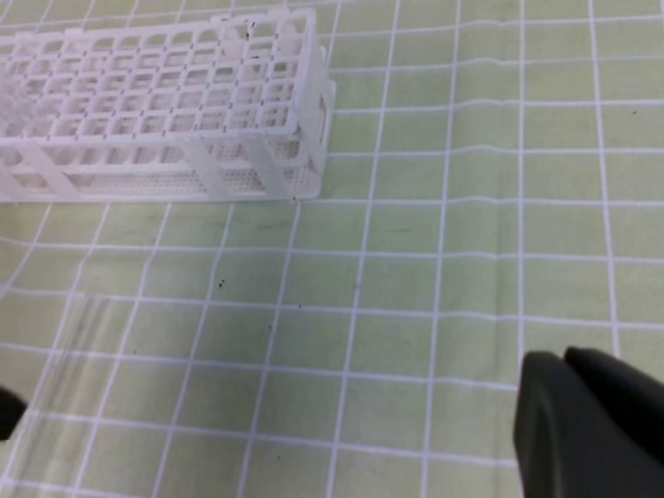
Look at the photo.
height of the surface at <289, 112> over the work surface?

~6.5 cm.

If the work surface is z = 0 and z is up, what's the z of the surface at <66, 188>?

~1.5 cm.

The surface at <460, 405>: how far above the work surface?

~0.0 cm.

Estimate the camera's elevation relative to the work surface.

~33.2 cm.

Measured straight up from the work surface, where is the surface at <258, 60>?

~6.4 cm.

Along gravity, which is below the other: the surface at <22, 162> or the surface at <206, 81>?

The surface at <22, 162>.

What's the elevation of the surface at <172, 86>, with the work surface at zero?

~6.1 cm.

